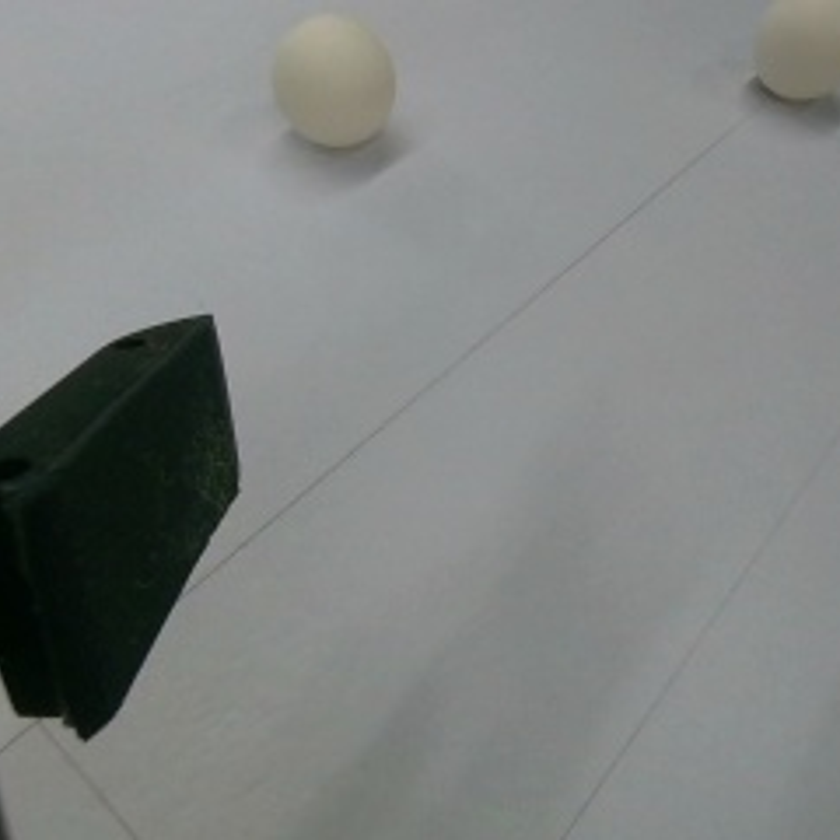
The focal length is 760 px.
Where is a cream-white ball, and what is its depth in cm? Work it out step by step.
Position in the image: (330, 64)
Endpoints: (274, 80), (393, 80)
Span in the image = 393 - 274 = 119 px
Real span: about 3.7 cm
Depth = focal length * real span / span in the image = 760 * 3.7 / 119 = 23.6 cm
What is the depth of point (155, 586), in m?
0.078
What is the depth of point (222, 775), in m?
0.141
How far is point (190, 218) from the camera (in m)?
0.231
